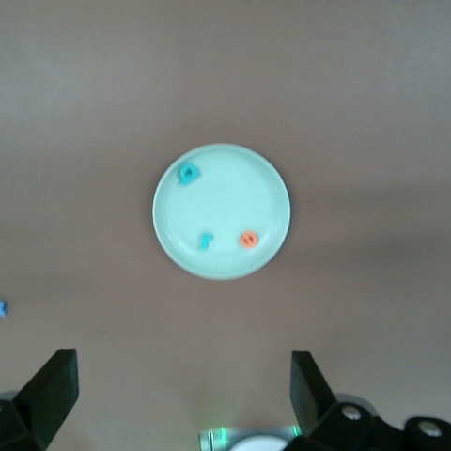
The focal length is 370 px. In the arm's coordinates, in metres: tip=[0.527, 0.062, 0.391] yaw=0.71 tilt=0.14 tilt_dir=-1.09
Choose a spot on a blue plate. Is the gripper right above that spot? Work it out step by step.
Blue plate: pixel (221, 202)
Going straight down, the gripper lands at: (210, 201)
Offset right in the picture ≈ 0.016 m
Offset up in the picture ≈ -0.002 m
Picture right, in the arm's axes = (cos(yaw), sin(yaw)) = (cos(0.71), sin(0.71)) = (0.758, 0.652)
Picture up, in the arm's axes = (-sin(yaw), cos(yaw)) = (-0.652, 0.758)
Move = offset right * picture right + offset up * picture up = 0.016 * (0.758, 0.652) + (-0.002) * (-0.652, 0.758) = (0.013, 0.009) m
Goal = tip + move = (0.527, 0.062) + (0.013, 0.009) = (0.540, 0.071) m
Distance to move = sqrt(0.013^2 + 0.009^2) = 0.016 m
Lined up (within 0.02 m)? 0.016 < 0.02, so yes
